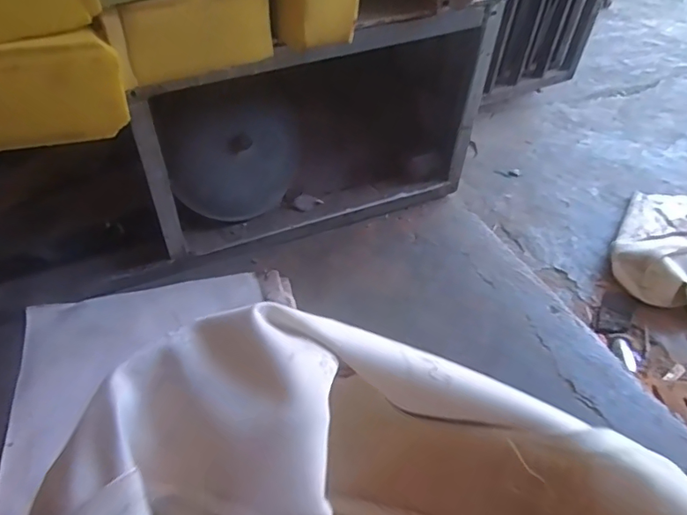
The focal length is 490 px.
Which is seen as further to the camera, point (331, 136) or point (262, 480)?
point (331, 136)

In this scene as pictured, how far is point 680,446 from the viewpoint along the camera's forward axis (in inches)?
29.15

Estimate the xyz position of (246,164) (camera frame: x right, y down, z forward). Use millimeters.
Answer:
(-184, -172, 906)

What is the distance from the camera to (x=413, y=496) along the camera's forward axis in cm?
38.4

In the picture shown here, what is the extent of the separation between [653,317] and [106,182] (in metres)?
1.096

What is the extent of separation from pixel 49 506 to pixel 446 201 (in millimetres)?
965

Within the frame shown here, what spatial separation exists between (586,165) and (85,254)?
1300 mm

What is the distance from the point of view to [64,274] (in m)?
0.838

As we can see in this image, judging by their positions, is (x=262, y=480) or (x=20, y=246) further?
(x=20, y=246)

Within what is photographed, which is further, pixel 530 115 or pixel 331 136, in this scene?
pixel 530 115

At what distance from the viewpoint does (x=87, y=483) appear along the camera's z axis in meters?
0.233

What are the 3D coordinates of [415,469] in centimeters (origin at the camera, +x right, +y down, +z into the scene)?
(5.3, 16.5, 38.8)

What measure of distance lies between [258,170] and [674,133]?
1.343 meters

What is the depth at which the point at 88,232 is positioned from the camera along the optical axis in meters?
0.851

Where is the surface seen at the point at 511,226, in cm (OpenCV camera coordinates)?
(39.2, -7.2, 123.7)

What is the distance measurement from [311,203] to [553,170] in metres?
0.764

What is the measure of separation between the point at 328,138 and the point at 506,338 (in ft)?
1.631

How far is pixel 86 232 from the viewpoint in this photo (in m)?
0.851

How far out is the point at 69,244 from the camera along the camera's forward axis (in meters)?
0.847

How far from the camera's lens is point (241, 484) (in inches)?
9.31

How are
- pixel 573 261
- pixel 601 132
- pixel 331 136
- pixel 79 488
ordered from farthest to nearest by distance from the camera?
pixel 601 132, pixel 573 261, pixel 331 136, pixel 79 488

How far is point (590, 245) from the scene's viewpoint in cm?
121.5

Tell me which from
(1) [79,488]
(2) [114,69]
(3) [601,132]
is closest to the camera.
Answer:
(1) [79,488]
